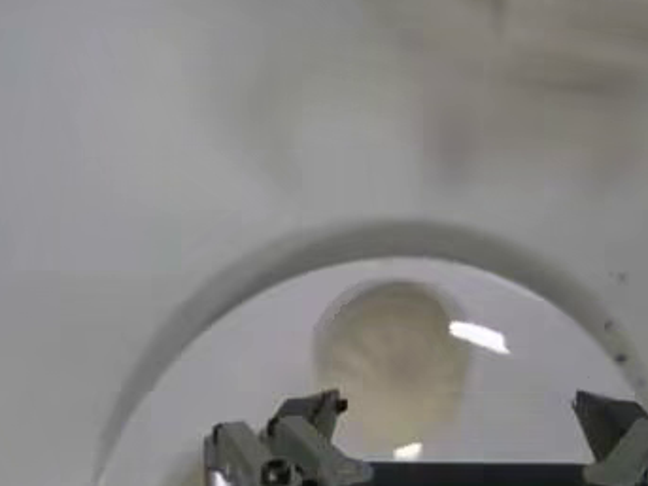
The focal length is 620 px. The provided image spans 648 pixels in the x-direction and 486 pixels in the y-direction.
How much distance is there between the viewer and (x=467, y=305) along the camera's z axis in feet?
1.077

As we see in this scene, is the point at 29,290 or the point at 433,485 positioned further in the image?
the point at 29,290

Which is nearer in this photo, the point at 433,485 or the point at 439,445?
the point at 433,485

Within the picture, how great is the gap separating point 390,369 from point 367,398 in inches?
0.76

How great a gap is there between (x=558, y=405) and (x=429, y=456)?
7.7 centimetres

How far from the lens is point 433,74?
353 millimetres

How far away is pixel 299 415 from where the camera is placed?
0.625ft

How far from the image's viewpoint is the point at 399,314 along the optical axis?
0.329 metres

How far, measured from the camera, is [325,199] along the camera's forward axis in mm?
346

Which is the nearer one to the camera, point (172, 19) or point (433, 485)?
point (433, 485)

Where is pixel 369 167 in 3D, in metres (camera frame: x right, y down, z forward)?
(0.026, -0.042, 0.348)

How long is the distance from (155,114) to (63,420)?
0.164 m

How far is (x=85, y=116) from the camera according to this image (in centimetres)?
35.0

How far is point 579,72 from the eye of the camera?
1.160 ft

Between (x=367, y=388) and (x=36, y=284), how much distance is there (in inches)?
6.95

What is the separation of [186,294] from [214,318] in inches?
0.77

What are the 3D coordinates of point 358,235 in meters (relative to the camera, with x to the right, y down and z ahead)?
(0.020, -0.004, 0.344)

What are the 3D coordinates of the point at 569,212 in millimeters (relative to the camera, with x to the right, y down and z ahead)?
(144, -18, 346)

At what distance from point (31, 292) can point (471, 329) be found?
0.228 metres

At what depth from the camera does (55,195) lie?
1.134 feet

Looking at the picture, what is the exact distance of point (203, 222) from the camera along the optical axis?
0.345 meters
